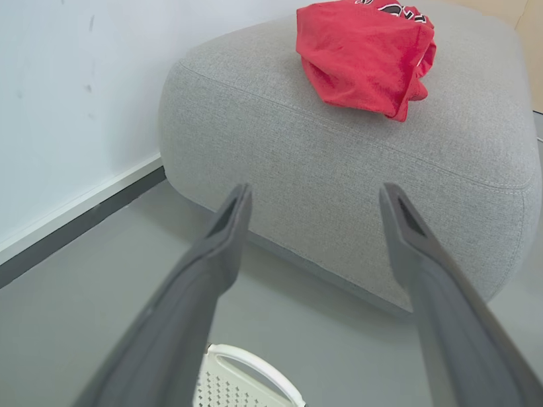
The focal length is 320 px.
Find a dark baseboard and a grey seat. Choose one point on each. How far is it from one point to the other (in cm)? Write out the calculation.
Dark baseboard: pixel (22, 254), depth ≈ 45.8 cm
Grey seat: pixel (319, 156), depth ≈ 38.8 cm
Difference across the image ≈ 46.5 cm
Depth difference = 45.8 - 38.8 = 7.0 cm
Distance = sqrt(difference across the image^2 + depth difference^2) = sqrt(46.5^2 + 7.0^2) = 47.0 cm
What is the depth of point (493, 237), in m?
0.35
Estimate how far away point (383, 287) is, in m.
0.43
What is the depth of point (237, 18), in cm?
70.2
